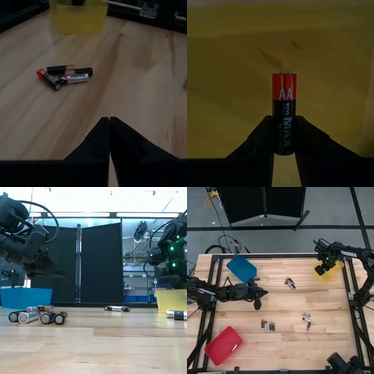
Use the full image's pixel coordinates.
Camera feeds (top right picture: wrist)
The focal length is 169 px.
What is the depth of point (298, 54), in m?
0.13
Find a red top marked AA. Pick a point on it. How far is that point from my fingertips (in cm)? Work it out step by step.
Where the fingertips would meet: pixel (282, 122), depth ≈ 10.9 cm
Red top marked AA: pixel (284, 86), depth ≈ 9.3 cm
Ahead = object depth - fingertip depth = 9.3 - 10.9 = -1.6 cm
Right of the fingertips ≈ -0.1 cm
Down from the fingertips ≈ -2.3 cm
Distance = √(ahead² + right² + down²) = √((-1.6)² + (-0.1)² + (-2.3)²) = 2.8 cm
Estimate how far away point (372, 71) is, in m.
0.14
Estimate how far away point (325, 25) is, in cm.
12.6
